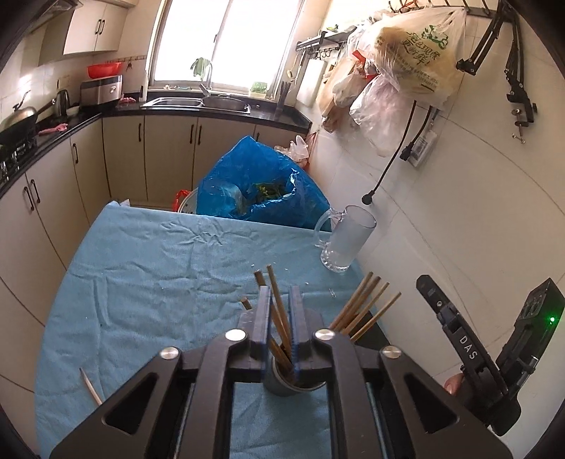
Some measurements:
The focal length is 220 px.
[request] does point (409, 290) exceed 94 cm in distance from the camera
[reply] No
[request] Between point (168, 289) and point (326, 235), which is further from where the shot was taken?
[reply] point (326, 235)
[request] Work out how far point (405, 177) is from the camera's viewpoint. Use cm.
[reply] 53.8
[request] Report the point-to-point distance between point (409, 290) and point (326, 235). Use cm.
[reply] 28.1
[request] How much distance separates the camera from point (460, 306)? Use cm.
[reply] 33.7
